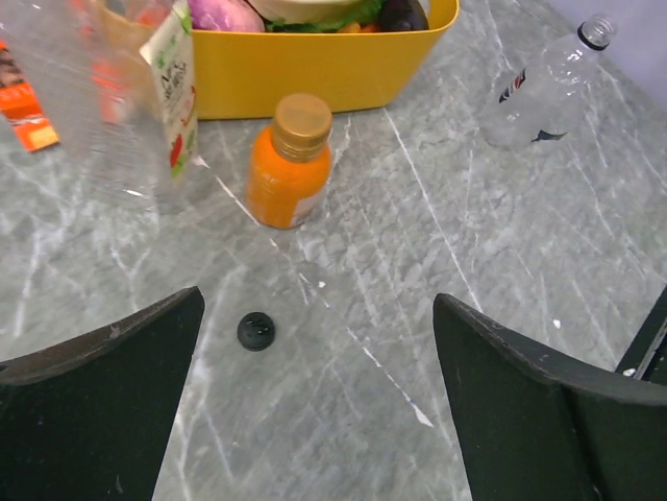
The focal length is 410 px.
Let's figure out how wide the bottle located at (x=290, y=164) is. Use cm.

5.8 centimeters

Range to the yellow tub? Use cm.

32.7 centimeters

